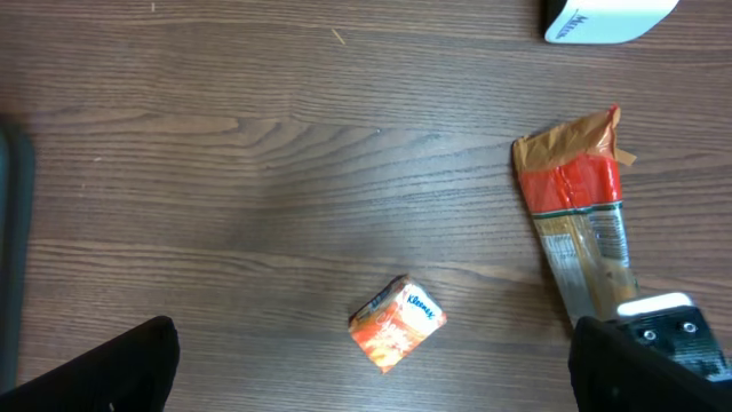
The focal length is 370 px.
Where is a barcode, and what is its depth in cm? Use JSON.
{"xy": [606, 219], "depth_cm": 28.9}
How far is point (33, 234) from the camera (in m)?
0.346
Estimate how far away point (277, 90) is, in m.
0.345
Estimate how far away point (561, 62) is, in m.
0.348
